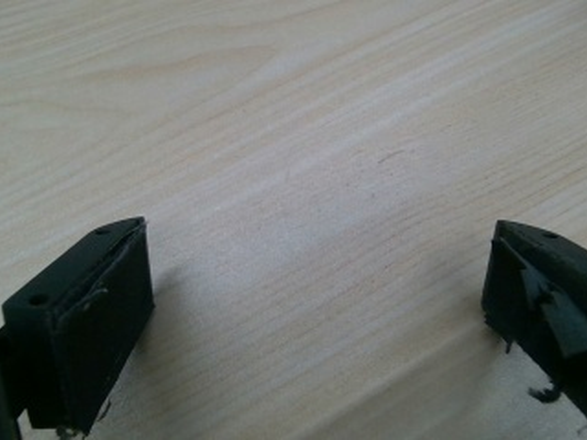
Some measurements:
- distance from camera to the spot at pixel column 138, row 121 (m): 0.124
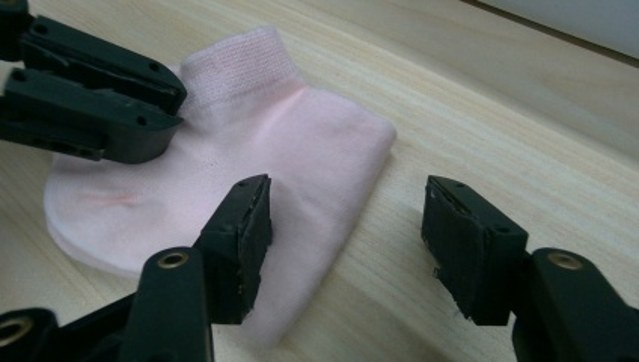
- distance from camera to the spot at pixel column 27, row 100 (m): 0.080
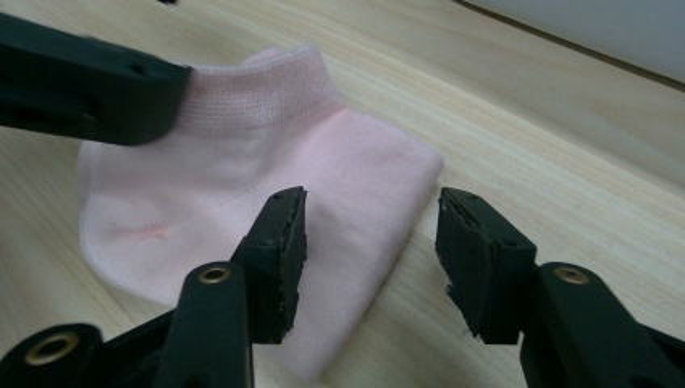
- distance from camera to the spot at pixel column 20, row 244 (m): 0.134
